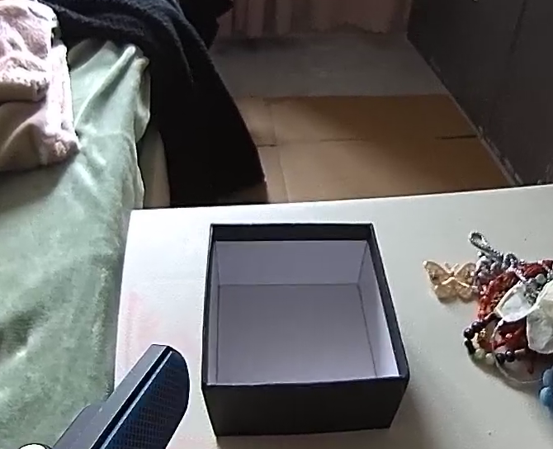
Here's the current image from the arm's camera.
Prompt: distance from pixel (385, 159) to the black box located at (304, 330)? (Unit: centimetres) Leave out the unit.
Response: 93.9

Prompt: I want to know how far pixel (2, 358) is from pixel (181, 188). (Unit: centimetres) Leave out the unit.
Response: 64.5

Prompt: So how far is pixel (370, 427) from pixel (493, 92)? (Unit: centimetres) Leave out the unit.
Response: 115.2

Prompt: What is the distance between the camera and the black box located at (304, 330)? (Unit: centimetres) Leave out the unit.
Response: 32.3

